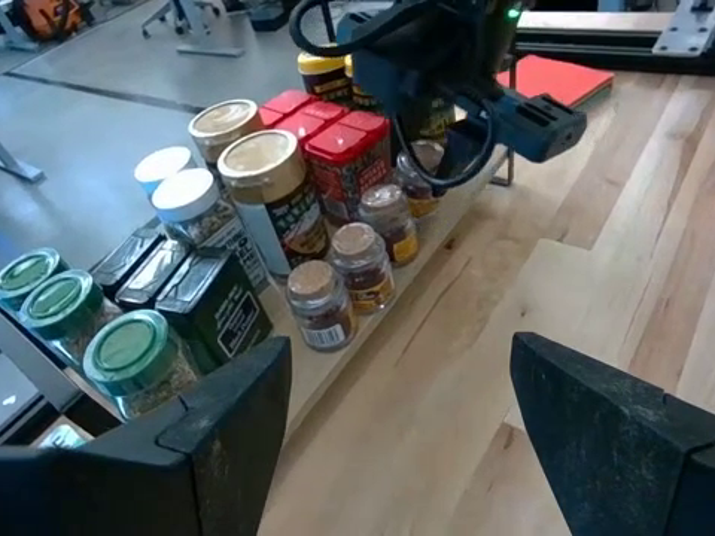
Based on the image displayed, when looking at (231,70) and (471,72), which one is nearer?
(471,72)

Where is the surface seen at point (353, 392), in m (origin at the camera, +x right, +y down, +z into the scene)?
(-0.003, 0.094, 0.365)

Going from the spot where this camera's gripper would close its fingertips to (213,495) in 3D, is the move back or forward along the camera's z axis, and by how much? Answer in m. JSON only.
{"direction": "back", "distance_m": 0.046}

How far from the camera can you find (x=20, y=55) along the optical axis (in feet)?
15.32

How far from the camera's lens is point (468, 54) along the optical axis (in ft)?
0.89

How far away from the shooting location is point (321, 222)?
1.229 feet

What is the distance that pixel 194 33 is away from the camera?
12.807 ft

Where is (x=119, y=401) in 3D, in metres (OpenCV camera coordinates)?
(-0.118, 0.066, 0.236)

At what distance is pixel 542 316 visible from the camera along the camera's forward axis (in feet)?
1.24

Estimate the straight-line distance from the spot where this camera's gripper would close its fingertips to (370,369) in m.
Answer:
0.27

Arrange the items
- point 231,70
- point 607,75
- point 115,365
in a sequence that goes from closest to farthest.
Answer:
1. point 115,365
2. point 607,75
3. point 231,70

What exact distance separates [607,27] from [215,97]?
273.4 centimetres

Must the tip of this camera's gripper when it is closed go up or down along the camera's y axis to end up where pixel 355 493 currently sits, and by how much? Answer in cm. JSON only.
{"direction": "down", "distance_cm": 12.7}

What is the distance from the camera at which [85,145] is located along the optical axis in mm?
2903

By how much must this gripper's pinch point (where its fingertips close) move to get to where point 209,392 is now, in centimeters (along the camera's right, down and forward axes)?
(-3.2, -0.1, -3.5)

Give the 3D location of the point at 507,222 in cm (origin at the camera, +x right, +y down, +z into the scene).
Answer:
(14.2, -4.3, 46.1)

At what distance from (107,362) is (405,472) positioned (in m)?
0.20

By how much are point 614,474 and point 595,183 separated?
0.46 m

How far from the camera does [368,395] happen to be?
1.184 ft

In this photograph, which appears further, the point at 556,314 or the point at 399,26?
the point at 556,314

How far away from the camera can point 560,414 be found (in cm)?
8.4

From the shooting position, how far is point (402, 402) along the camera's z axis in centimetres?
35.1

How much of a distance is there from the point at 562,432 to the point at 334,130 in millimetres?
344

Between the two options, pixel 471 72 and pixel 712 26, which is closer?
pixel 471 72

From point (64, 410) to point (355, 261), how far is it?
18.7cm

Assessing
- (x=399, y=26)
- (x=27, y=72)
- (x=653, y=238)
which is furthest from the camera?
(x=27, y=72)

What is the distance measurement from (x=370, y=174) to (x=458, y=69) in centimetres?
13.7
